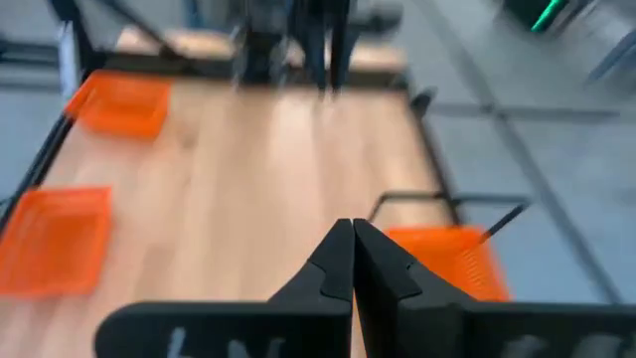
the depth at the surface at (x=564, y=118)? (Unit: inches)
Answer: Roughly 84.9 in.
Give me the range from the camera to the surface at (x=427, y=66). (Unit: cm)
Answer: The surface at (x=427, y=66) sits about 228.4 cm away.
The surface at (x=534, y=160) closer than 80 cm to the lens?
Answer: no
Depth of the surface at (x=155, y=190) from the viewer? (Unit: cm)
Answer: Around 55.3 cm.
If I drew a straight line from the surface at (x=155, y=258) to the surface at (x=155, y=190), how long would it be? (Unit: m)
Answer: That's roughly 0.126 m.
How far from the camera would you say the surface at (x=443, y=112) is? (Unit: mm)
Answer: Close to 2004 mm.
